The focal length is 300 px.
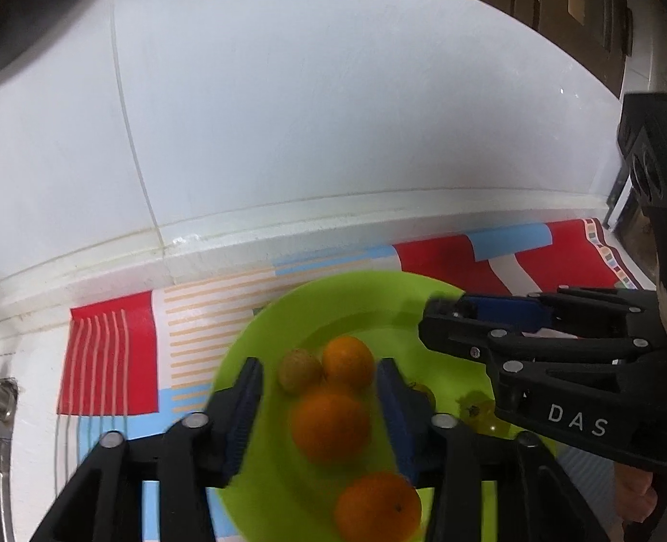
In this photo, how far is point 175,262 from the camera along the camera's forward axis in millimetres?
201

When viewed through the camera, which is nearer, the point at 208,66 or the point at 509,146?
the point at 208,66

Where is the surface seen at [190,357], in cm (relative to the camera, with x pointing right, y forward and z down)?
(-9.8, 18.0, 5.9)

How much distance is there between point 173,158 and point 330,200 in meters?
0.123

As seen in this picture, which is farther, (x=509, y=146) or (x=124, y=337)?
(x=509, y=146)

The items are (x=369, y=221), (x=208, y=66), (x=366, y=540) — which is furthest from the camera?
(x=369, y=221)

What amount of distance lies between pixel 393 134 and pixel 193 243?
0.564 ft

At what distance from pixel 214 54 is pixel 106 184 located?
0.113 meters

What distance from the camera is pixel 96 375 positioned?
0.152 metres

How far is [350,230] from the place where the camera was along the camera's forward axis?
237mm

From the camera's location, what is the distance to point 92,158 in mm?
137

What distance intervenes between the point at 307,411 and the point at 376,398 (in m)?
0.053

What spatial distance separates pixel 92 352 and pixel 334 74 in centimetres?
26.2

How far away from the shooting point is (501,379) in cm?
7.4

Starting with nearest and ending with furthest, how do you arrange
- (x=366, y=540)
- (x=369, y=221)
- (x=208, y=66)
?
(x=366, y=540), (x=208, y=66), (x=369, y=221)

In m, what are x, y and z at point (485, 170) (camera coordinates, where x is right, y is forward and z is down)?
(0.152, 0.257, -0.102)

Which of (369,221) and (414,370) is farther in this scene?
(369,221)

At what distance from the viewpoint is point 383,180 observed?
23.3cm

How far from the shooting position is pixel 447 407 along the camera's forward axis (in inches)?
6.41

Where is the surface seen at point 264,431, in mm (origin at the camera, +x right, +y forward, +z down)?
(-37, 140, 87)

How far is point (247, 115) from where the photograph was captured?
0.539ft

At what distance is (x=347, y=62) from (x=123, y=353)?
25.4 centimetres

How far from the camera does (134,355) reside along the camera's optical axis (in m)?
0.172
